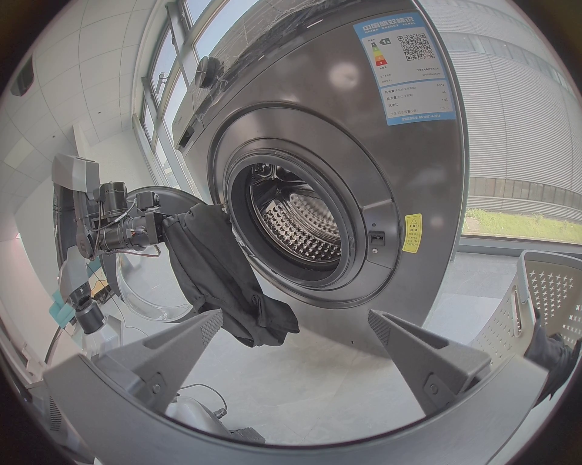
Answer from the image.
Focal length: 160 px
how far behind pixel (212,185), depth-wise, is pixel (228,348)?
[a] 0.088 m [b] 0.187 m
[b]
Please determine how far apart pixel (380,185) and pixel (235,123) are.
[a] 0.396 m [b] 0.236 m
[b]
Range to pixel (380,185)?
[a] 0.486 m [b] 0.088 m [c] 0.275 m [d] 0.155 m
[d]
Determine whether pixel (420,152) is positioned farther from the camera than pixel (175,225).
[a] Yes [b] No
[b]
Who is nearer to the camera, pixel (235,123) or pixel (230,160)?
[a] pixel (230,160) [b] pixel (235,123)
[b]
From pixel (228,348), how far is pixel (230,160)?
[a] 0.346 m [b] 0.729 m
[b]
